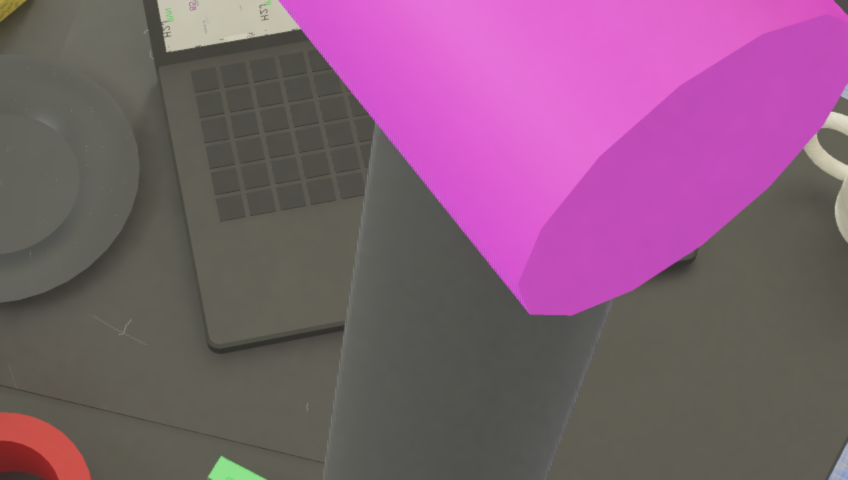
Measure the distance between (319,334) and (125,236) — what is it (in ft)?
0.457

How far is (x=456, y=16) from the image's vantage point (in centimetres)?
46.3

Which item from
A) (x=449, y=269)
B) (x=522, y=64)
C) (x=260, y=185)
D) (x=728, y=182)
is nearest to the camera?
(x=522, y=64)

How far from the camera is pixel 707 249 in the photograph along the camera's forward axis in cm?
125.8

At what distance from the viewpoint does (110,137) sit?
127.1 cm

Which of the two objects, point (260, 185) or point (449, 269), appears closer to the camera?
point (449, 269)

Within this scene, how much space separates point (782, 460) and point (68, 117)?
49.2 centimetres

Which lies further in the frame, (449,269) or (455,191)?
(449,269)

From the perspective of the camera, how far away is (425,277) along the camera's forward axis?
55.8 centimetres

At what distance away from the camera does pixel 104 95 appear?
1283mm

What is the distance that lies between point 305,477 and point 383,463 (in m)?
0.526

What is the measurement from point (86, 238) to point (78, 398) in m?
0.102

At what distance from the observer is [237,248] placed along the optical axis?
4.058 ft

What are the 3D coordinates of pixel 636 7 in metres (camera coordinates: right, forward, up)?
(0.047, 0.448, 0.051)

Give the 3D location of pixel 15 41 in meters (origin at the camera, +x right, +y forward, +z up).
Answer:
(-0.266, 1.320, 0.129)

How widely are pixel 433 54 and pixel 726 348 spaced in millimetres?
787

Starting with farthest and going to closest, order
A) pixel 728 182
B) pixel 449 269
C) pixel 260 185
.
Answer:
pixel 260 185 > pixel 449 269 > pixel 728 182

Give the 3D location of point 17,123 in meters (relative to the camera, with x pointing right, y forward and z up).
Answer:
(-0.258, 1.284, 0.074)

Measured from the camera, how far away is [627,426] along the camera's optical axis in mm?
1202

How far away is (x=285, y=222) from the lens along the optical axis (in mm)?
1246

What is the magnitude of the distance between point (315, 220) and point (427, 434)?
624 mm

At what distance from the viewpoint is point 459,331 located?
57.2 centimetres
